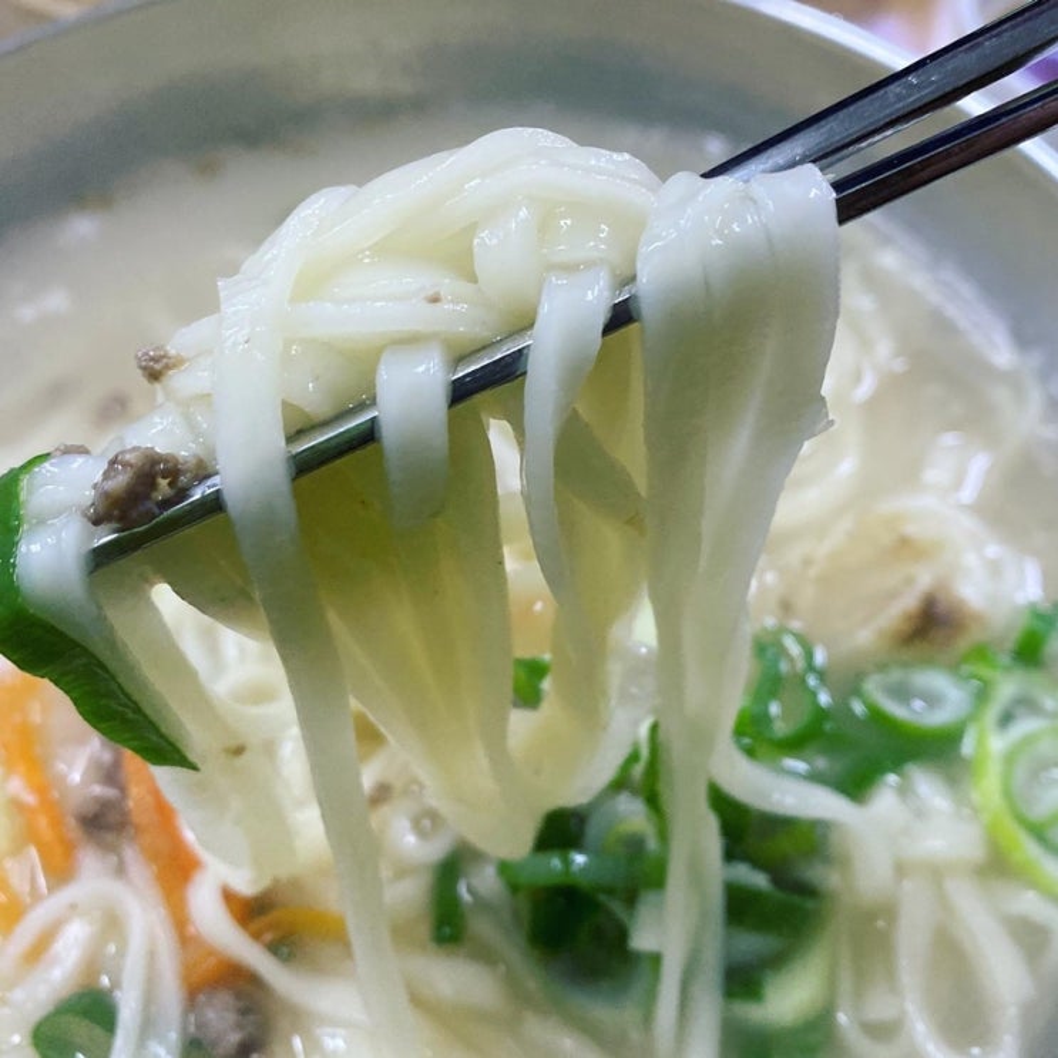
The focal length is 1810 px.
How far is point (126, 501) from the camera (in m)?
0.19
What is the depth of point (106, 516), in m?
0.19
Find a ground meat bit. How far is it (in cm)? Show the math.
Location: (141, 486)
Endpoints: (84, 513), (200, 459)
Apparent span = sqrt((200 - 84)**2 + (513 - 459)**2) = 128 px
Real span ~ 1.3 cm
Distance from the camera = focal length * real span / apparent span = 1810 * 1.3 / 128 = 18.4 cm
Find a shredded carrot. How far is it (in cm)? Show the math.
Location: (178, 875)
Endpoints: (127, 752), (218, 983)
Apparent span = sqrt((218 - 127)**2 + (983 - 752)**2) = 248 px
Real span ~ 3.6 cm
Distance from the camera = focal length * real span / apparent span = 1810 * 3.6 / 248 = 26.3 cm
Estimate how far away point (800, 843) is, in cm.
25.3
